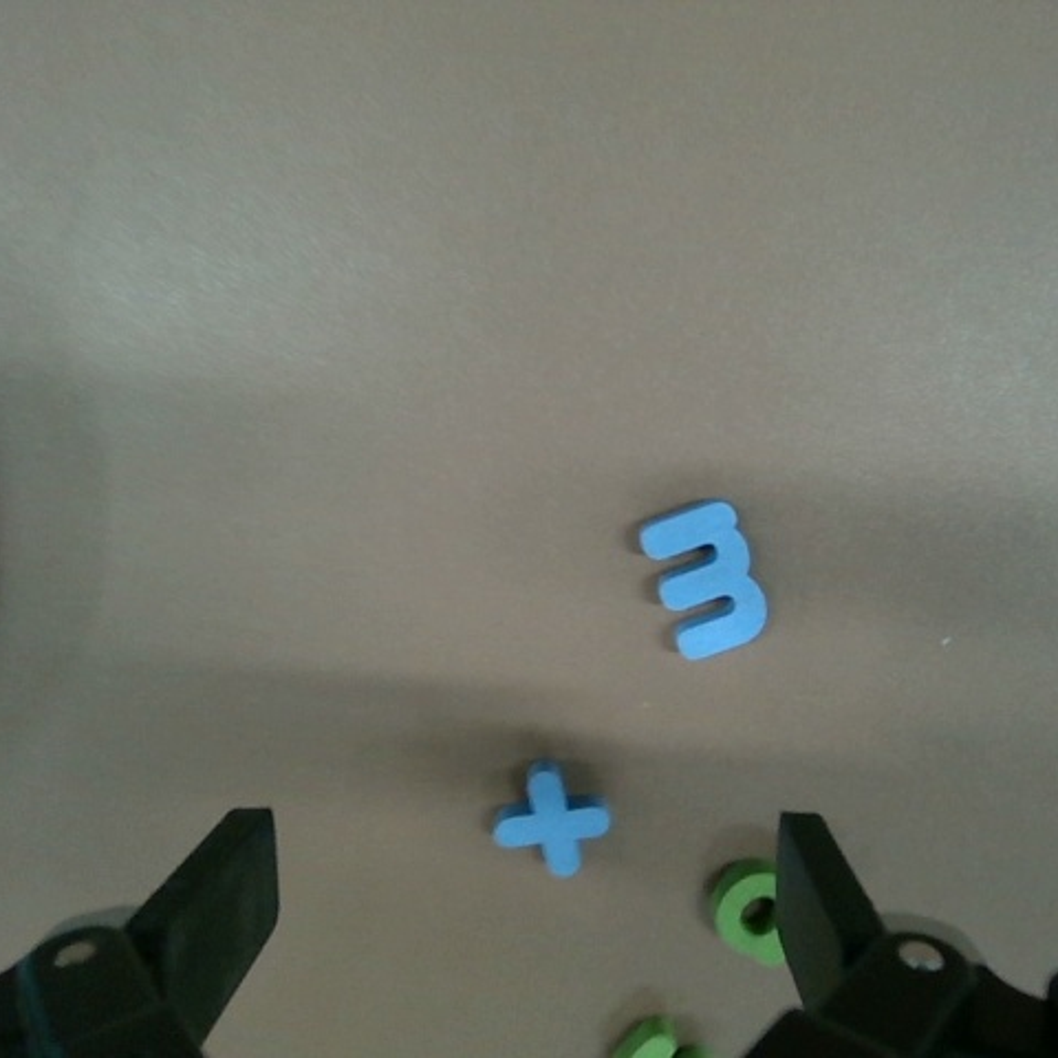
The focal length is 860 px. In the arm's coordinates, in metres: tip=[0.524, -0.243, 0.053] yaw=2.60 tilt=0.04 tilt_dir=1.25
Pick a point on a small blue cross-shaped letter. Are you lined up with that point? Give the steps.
Small blue cross-shaped letter: pixel (556, 821)
Going straight down, the gripper lands at: (539, 746)
Gap right in the image ≈ 0.004 m
Gap up in the image ≈ -0.018 m
Image right, in the arm's axes = (cos(yaw), sin(yaw)) = (cos(2.60), sin(2.60)) = (-0.857, 0.516)
Image up, in the arm's axes = (-sin(yaw), cos(yaw)) = (-0.516, -0.857)
Move = gap right · image right + gap up · image up = 0.004 · (-0.857, 0.516) + (-0.018) · (-0.516, -0.857) = (0.006, 0.017) m
Target = tip + move = (0.524, -0.243) + (0.006, 0.017) = (0.530, -0.226) m
Length of the move = √(0.006² + 0.017²) = 0.018 m
Lined up (within 0.02 m)? 0.018 < 0.02, so yes
